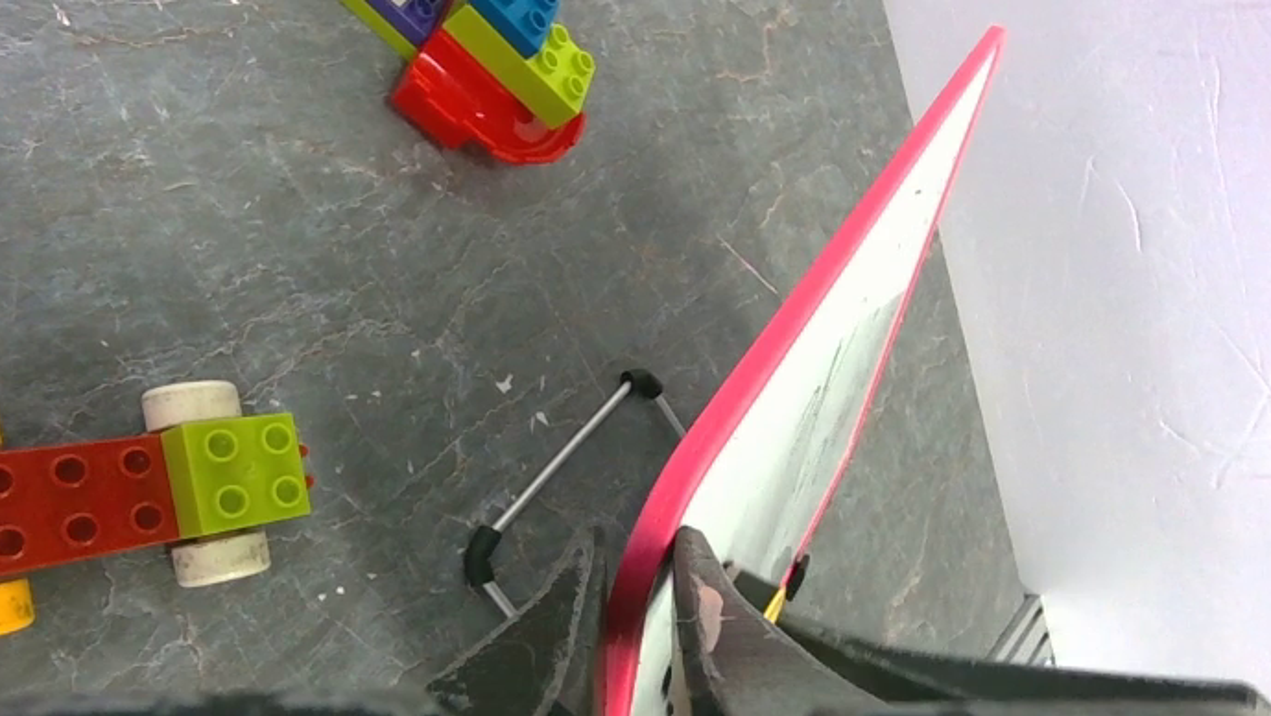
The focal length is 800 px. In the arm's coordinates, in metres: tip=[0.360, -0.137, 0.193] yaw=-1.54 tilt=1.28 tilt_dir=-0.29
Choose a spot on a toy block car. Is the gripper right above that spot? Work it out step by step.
Toy block car: at (59, 506)
Going straight down, the gripper lands at: (261, 598)
Offset right in the picture ≈ -0.066 m
Offset up in the picture ≈ 0.019 m
Picture right, in the arm's axes = (cos(yaw), sin(yaw)) = (cos(-1.54), sin(-1.54)) = (0.031, -1.000)
Picture up, in the arm's axes = (-sin(yaw), cos(yaw)) = (1.000, 0.031)
Move = offset right * picture right + offset up * picture up = -0.066 * (0.031, -1.000) + 0.019 * (1.000, 0.031) = (0.017, 0.067) m
New position = tip + move = (0.360, -0.137) + (0.017, 0.067) = (0.377, -0.070) m
Distance to move = sqrt(0.017^2 + 0.067^2) = 0.069 m
Lined up (within 0.02 m)? 0.069 >= 0.02, so no
